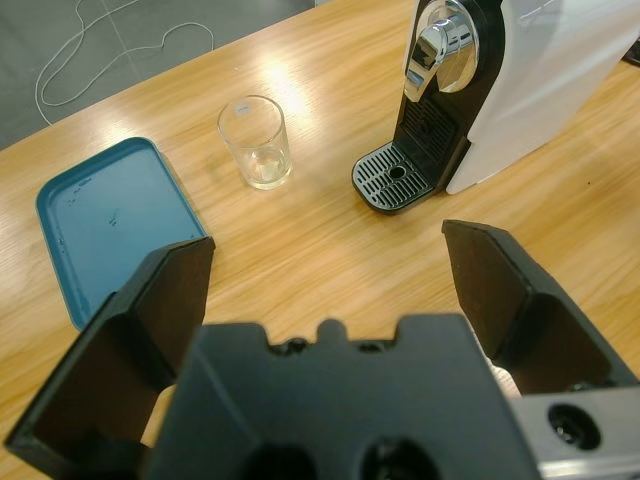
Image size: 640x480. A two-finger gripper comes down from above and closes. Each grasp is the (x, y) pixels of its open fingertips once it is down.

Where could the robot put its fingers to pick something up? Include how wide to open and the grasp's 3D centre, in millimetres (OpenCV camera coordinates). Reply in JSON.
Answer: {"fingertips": [[218, 146], [292, 122]], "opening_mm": 90, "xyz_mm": [-83, -146, 346]}

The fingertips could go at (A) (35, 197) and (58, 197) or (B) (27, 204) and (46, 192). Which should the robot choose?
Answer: A

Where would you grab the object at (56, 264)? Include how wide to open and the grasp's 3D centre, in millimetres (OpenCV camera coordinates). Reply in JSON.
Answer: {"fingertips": [[46, 262], [67, 249]], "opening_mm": 28, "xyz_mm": [-332, -4, 360]}

